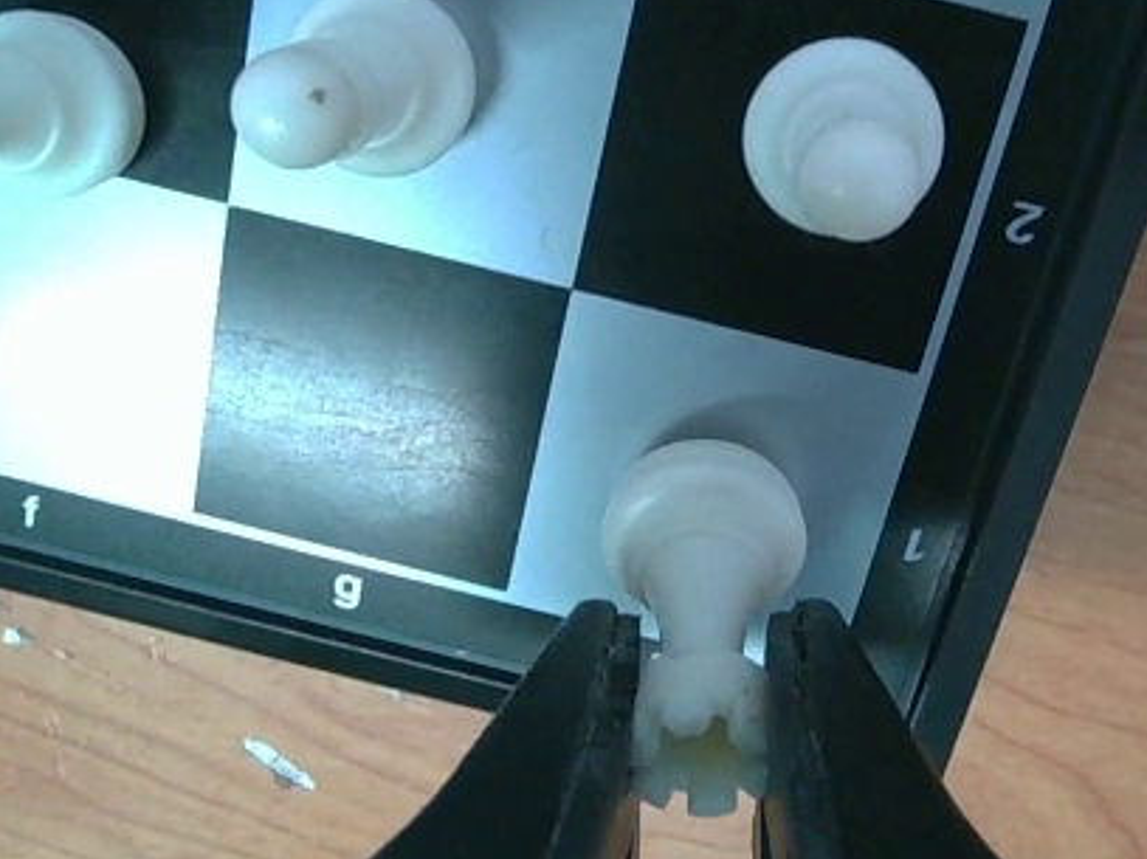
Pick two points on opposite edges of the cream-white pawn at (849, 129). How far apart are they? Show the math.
Real size ≈ 1.6 cm
Endpoints: (788, 221), (899, 55)
Apparent size = √((899 − 788)² + (221 − 55)²) = 200 px
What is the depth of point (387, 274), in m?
0.099
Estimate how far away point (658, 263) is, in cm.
9.7
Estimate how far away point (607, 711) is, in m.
0.071
